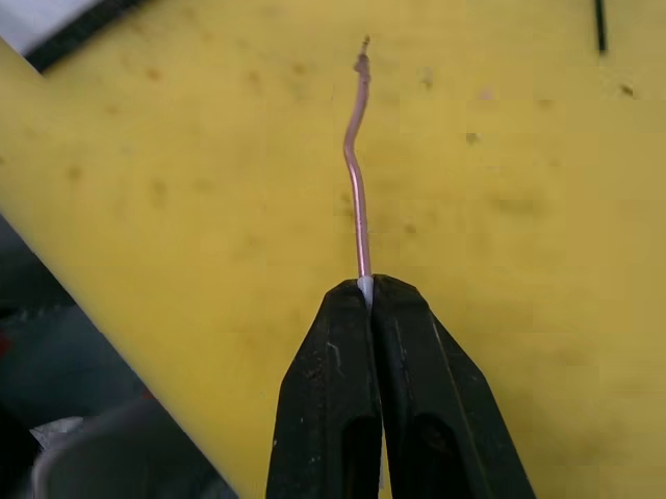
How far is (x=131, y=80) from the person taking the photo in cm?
17.9

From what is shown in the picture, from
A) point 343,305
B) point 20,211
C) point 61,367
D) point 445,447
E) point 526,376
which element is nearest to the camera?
point 445,447

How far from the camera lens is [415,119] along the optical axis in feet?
0.539

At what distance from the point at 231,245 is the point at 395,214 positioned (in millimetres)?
61

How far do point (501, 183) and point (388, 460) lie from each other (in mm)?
117

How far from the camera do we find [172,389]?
0.428 feet

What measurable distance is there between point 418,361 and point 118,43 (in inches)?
7.85

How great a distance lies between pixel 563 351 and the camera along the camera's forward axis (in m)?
0.128

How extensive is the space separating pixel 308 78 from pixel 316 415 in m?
0.150

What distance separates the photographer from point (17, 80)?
181mm

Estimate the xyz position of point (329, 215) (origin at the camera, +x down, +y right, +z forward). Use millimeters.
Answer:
(-12, -1, 150)

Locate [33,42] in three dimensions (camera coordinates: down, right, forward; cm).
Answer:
(-9.0, -13.1, 17.7)

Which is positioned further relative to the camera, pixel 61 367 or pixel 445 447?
pixel 61 367

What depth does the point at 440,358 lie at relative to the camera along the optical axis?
0.068m

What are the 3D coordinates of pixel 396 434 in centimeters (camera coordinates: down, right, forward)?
(2.9, 1.0, 6.4)

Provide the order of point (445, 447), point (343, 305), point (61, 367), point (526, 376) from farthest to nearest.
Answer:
point (61, 367) > point (526, 376) > point (343, 305) > point (445, 447)

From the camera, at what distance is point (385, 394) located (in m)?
0.070

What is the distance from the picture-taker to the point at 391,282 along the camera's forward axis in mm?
92

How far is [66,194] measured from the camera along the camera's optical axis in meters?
0.161

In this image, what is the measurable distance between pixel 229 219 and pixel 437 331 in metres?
0.100

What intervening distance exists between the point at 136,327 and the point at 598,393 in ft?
0.489

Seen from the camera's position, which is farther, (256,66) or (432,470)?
(256,66)

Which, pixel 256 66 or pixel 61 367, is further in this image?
pixel 61 367
